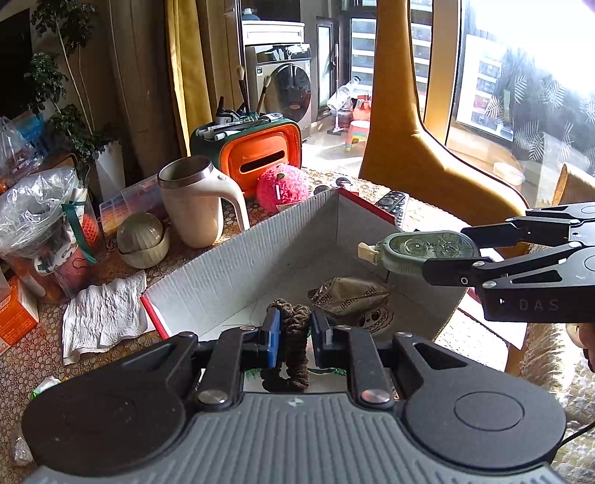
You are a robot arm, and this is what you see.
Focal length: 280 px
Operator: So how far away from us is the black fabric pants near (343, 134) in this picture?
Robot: Not in this picture.
Operator: What's the range from the camera to the spot at (218, 324)?
Robot: 13.2in.
Operator: is the camera less than 9.6in away from the open red-and-white cardboard box near (260, 256)
Answer yes or no.
Robot: No.
Operator: Point to a pink fluffy ball, then give the depth in inches.
Robot: (285, 187), 18.3in
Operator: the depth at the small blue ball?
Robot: No small blue ball visible.
